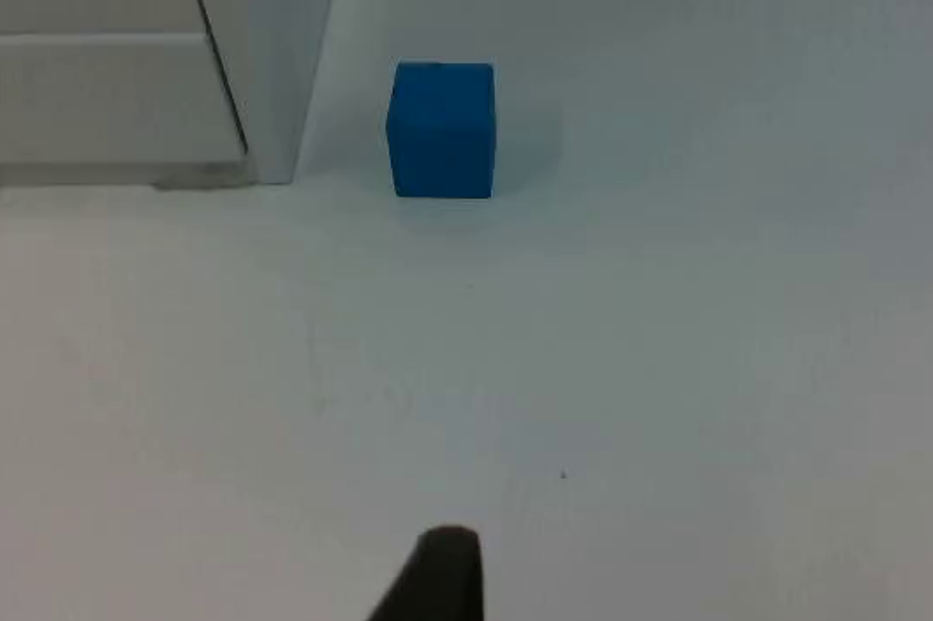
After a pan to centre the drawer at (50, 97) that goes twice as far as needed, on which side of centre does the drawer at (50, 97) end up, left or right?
right
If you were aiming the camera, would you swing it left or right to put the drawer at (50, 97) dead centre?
left
